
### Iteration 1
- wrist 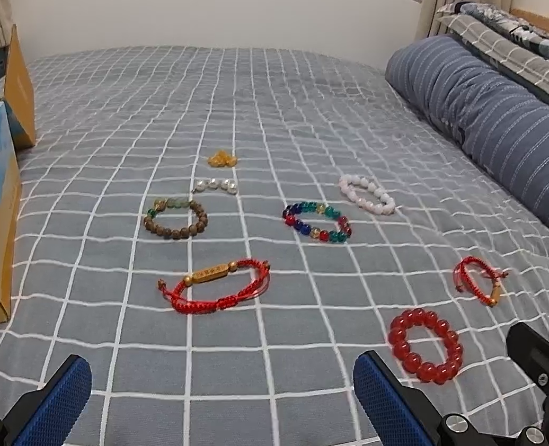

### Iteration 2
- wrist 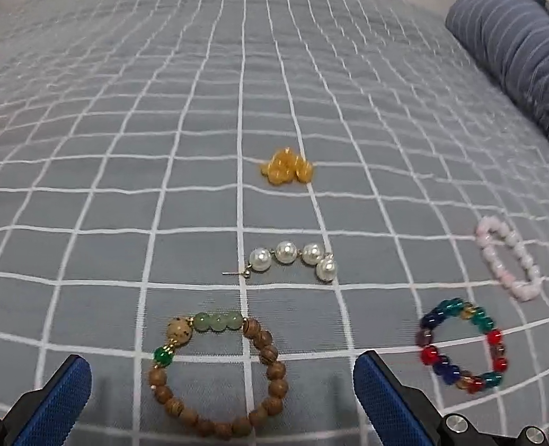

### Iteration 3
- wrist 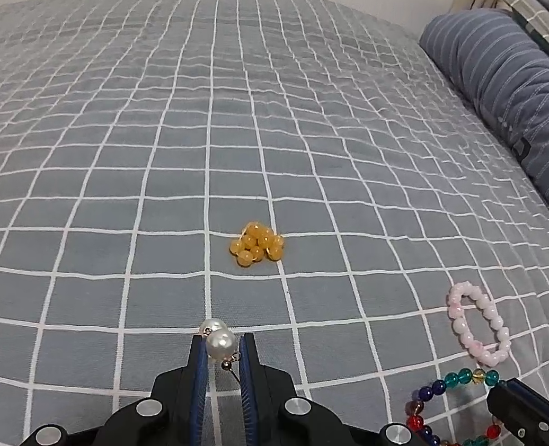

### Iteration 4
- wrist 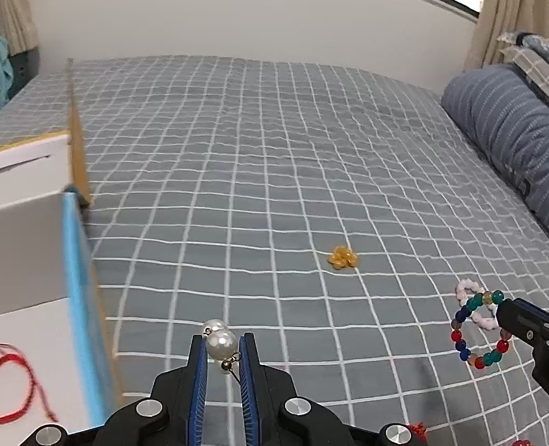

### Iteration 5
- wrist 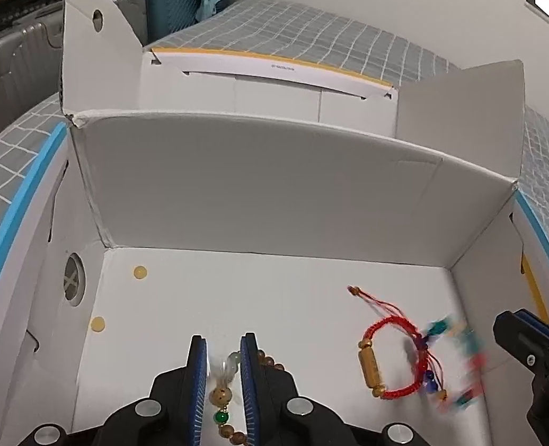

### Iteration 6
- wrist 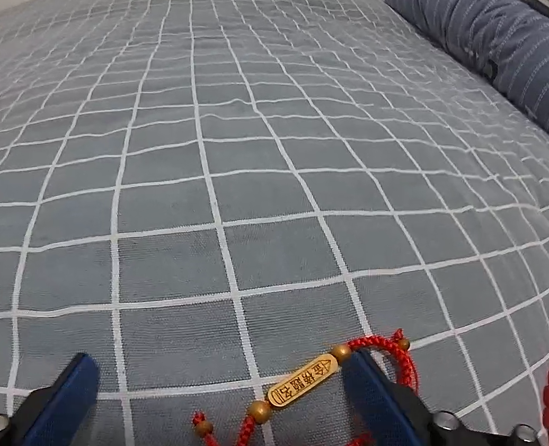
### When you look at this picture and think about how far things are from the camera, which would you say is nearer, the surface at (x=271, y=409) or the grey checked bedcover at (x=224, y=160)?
surface at (x=271, y=409)

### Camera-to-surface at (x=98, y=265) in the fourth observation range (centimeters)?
31.0

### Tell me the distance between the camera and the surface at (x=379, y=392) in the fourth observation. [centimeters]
24.5

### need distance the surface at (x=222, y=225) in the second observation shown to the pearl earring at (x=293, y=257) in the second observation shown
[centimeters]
4.5

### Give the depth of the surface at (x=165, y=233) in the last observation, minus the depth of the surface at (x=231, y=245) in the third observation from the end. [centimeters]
-22.5

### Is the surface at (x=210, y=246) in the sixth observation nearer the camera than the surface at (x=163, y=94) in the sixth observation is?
Yes.

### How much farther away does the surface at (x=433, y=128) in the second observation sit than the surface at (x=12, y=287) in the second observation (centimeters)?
21.5

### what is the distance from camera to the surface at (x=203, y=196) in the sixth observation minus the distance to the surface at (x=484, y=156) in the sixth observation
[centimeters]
-10.5

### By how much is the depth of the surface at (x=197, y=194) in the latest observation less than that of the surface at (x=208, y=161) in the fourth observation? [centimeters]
37.7

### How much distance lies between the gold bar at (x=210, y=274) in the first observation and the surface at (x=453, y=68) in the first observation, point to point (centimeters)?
88.8

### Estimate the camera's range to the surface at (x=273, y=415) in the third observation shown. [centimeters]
7.0

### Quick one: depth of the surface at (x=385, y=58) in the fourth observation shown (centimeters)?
106.8

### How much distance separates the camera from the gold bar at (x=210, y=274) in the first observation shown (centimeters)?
25.0

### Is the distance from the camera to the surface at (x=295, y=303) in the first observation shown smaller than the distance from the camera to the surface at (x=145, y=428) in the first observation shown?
No.

